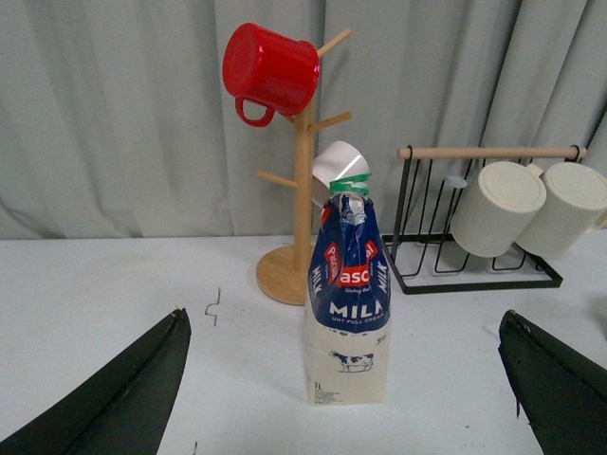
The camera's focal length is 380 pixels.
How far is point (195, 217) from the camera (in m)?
0.588
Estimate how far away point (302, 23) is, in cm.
43.6
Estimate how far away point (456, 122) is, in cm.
51.4
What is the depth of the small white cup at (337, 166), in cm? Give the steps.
True size ≈ 7.5 cm
Edge pixels: (312, 185), (359, 151)
Apparent size = √((359 - 312)² + (185 - 151)²) = 58 px
Depth = focal length × true size / apparent size = 380 × 7.5 / 58 = 49.1 cm
